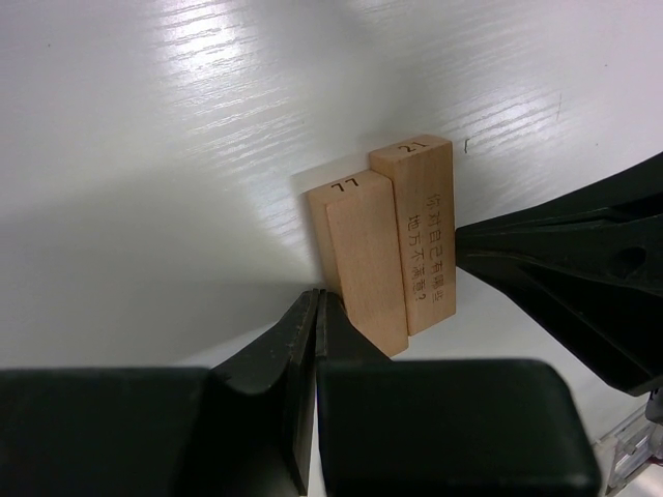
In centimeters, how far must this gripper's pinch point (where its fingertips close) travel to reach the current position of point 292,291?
1.0

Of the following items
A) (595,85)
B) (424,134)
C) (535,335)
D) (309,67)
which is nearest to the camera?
(309,67)

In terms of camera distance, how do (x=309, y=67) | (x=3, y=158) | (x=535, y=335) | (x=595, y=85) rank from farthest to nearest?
(x=535, y=335)
(x=595, y=85)
(x=309, y=67)
(x=3, y=158)

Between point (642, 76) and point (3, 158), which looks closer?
point (3, 158)

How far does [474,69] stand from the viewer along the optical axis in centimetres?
14.4

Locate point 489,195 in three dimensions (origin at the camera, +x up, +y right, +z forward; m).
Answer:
(0.023, 0.066, 0.172)

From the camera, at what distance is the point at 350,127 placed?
13.1 centimetres

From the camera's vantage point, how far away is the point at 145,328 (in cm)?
12.6

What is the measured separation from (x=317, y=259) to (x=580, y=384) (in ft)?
0.846

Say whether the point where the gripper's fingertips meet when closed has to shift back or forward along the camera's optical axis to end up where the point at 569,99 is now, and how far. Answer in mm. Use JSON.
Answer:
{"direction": "forward", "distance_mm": 22}

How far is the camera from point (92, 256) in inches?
4.37

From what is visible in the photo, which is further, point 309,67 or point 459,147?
point 459,147

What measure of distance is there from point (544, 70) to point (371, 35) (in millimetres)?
81

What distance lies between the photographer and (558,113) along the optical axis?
17.2 centimetres

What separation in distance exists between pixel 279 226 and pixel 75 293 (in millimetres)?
62

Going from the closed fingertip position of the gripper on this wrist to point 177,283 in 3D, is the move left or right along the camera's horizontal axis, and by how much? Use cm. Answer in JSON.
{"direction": "left", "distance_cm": 4.2}

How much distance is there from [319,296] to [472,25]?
4.14 inches

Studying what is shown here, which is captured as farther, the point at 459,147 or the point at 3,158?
the point at 459,147

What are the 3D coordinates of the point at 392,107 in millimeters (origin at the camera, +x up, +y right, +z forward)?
(47, 19, 135)

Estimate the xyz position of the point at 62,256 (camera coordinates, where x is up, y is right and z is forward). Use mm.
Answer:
(-2, -73, 108)

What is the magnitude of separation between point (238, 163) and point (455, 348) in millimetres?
146

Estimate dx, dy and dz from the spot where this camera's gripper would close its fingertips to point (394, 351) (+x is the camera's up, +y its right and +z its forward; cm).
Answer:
(-2.2, 3.0, 1.3)

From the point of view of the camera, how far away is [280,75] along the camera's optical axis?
11.5 cm

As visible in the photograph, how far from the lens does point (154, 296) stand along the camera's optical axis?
0.405ft

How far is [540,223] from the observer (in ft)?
0.425

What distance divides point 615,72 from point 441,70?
98 millimetres

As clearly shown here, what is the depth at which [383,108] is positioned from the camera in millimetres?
134
